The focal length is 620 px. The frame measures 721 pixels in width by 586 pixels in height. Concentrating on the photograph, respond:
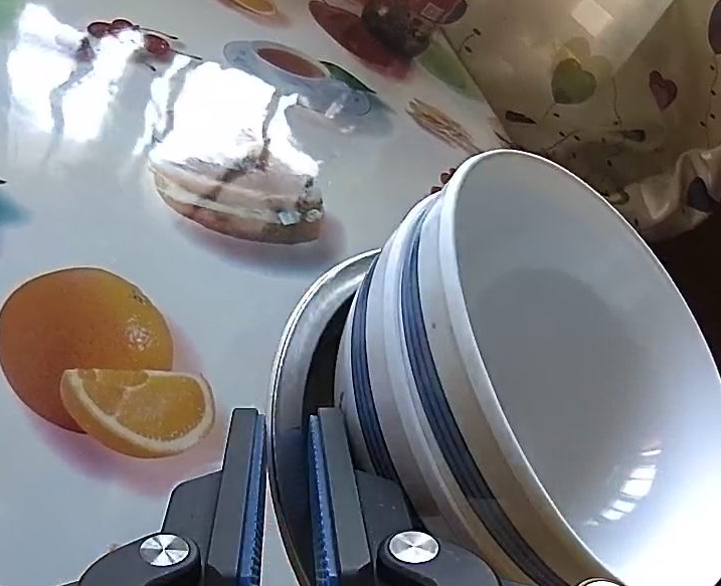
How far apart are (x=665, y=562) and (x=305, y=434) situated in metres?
0.088

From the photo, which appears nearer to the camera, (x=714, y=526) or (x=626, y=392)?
(x=714, y=526)

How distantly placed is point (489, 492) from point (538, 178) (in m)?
0.089

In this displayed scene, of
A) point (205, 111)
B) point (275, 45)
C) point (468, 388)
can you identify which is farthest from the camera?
point (275, 45)

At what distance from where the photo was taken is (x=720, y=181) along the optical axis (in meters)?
0.633

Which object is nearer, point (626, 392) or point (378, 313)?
point (378, 313)

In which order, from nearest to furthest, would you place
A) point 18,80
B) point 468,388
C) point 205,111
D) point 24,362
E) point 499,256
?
point 468,388 → point 499,256 → point 24,362 → point 18,80 → point 205,111

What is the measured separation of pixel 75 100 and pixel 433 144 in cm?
26.2

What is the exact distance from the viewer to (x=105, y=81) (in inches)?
10.64

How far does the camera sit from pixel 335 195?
1.082ft

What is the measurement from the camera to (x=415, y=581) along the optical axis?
7.5 cm

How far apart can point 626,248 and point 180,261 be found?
0.548 feet

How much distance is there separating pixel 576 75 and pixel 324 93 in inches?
14.00

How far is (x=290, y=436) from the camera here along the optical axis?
0.118 meters

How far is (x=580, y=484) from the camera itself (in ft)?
0.488

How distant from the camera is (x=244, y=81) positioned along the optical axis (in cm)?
34.1

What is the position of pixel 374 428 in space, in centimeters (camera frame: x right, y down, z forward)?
(0.3, 2.3, 10.5)

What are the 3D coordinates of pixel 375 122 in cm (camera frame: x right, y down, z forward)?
(1.2, -11.4, 40.4)

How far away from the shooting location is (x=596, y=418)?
0.516ft

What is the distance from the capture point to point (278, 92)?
35.4cm

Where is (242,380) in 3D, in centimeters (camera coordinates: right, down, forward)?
(-4.4, 3.3, 22.9)

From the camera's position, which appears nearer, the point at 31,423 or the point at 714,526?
the point at 714,526
